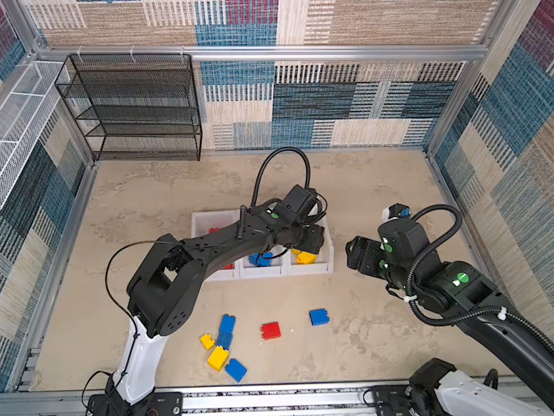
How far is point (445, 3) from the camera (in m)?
0.885
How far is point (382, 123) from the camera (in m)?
1.198
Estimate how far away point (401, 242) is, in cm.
56.4
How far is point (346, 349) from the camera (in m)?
0.832
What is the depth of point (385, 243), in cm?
58.5
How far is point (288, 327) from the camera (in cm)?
85.5
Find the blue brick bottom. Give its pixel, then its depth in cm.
(235, 368), 80.2 cm
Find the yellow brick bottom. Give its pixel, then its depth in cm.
(217, 360), 79.4 cm
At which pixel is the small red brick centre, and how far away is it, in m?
(269, 331), 0.850 m
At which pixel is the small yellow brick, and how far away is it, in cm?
(207, 341), 83.1 cm
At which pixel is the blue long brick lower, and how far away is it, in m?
(228, 322), 0.863 m
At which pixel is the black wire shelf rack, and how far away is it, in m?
(124, 106), 1.116 m
